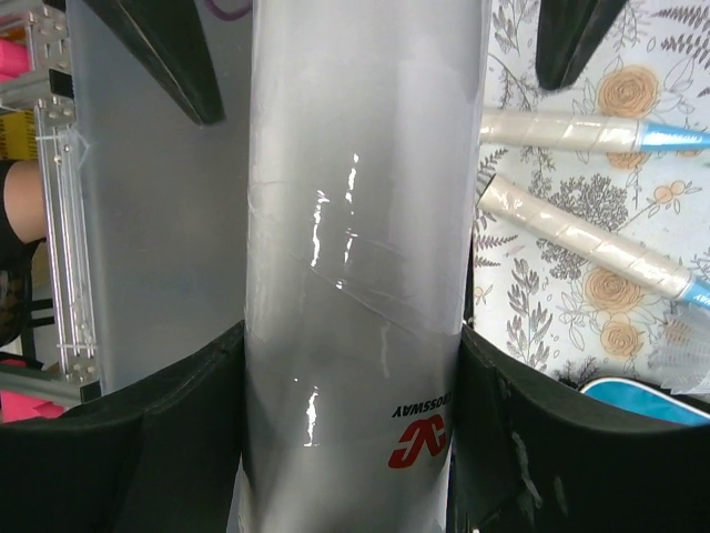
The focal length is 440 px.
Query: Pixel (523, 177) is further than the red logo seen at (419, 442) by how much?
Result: roughly 0.252 meters
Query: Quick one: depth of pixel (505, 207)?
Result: roughly 0.341 meters
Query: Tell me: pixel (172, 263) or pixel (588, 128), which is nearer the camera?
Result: pixel (588, 128)
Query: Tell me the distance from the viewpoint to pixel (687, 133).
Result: roughly 0.301 meters
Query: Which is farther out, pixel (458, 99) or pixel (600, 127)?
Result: pixel (600, 127)
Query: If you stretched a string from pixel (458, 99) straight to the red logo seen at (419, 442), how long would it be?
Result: roughly 0.082 meters
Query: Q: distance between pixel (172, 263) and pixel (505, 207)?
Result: roughly 0.393 meters
